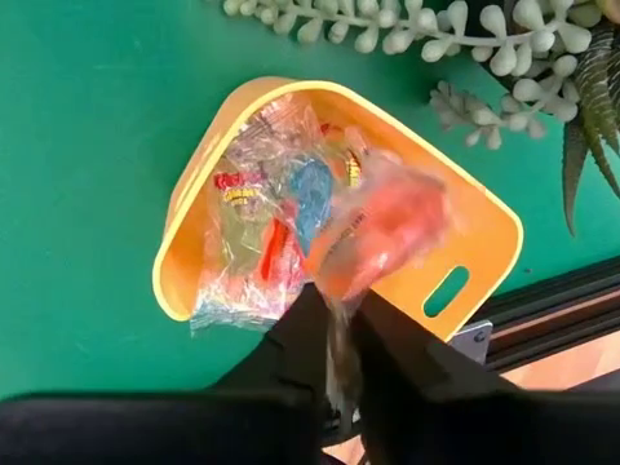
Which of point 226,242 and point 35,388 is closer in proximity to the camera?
point 226,242

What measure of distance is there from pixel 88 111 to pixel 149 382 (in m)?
0.16

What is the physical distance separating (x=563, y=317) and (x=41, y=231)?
37.7cm

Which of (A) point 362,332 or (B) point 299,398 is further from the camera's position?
(A) point 362,332

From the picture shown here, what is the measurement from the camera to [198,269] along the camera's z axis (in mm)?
168

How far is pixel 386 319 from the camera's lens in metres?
0.08

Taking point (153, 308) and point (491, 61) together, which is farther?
point (153, 308)

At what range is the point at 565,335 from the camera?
0.36 metres

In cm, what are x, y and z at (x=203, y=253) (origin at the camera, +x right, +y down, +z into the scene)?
(-4.4, 0.9, 17.0)

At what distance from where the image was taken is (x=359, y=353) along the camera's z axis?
8.7cm

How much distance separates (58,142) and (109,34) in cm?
4.8

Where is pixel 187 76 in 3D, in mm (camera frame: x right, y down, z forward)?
(-50, -63, 168)

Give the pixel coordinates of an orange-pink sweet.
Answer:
[384, 227]

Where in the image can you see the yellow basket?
(339, 193)

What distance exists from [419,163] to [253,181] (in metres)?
0.07

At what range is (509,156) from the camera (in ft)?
0.81

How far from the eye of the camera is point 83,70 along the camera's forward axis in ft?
0.51

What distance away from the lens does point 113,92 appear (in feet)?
0.53

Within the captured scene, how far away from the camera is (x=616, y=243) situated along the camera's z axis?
0.33 meters
